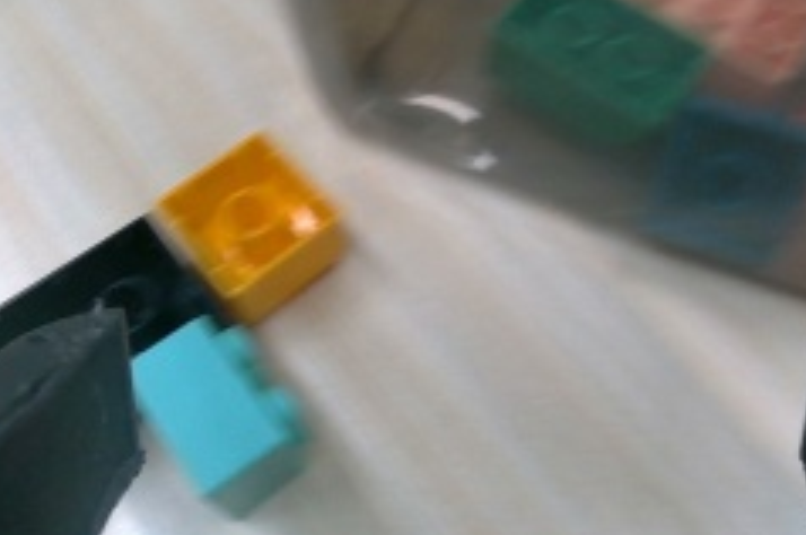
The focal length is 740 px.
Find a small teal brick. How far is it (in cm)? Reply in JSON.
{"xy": [225, 418], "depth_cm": 14.0}
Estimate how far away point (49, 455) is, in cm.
6.9
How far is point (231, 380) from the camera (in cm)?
14.3
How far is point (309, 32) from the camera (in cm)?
22.1
